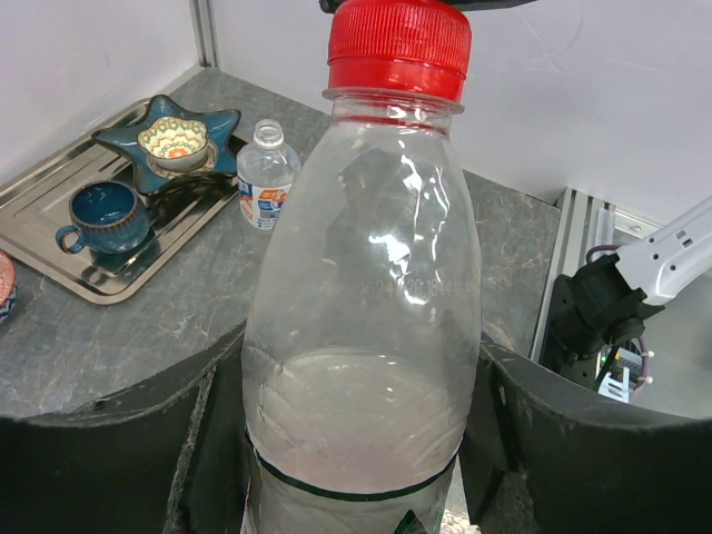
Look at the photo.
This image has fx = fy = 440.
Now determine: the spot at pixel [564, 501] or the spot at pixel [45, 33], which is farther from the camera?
The spot at pixel [45, 33].
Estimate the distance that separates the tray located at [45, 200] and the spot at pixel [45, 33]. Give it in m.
Roughly 0.216 m.
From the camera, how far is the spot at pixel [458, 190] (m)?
Roughly 0.099 m.
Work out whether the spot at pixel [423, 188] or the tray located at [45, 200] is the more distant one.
The tray located at [45, 200].
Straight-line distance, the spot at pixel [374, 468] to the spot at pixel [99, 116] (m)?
Roughly 0.787 m.
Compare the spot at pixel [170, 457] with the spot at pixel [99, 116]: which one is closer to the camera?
The spot at pixel [170, 457].
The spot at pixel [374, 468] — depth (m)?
Roughly 0.092 m.
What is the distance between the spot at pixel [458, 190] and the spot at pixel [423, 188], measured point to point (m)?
Roughly 0.012 m.
